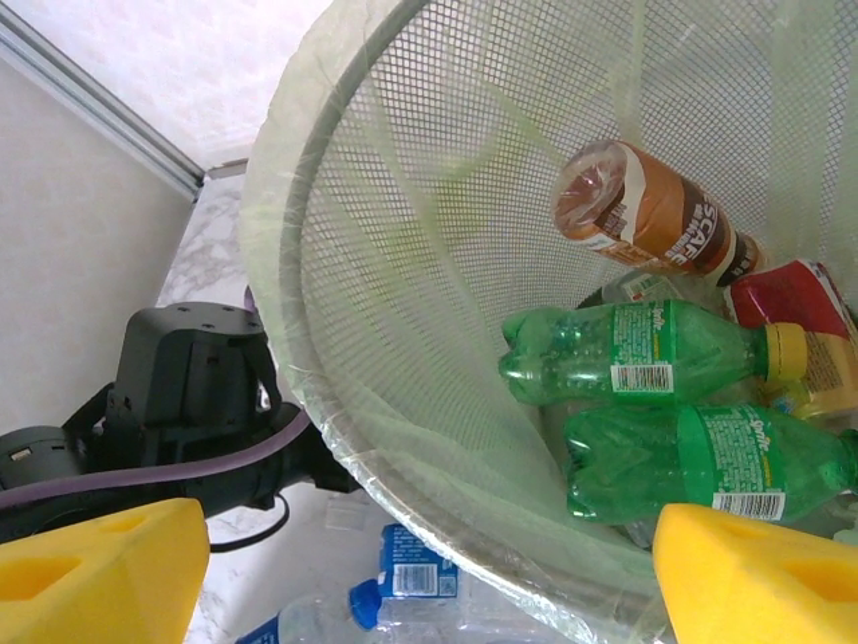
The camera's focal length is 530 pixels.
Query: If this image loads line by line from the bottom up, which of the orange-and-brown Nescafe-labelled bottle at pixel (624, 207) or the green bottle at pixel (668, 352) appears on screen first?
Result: the green bottle
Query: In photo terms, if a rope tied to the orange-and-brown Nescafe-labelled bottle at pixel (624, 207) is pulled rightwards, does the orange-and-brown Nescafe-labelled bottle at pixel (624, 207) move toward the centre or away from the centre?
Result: away from the centre
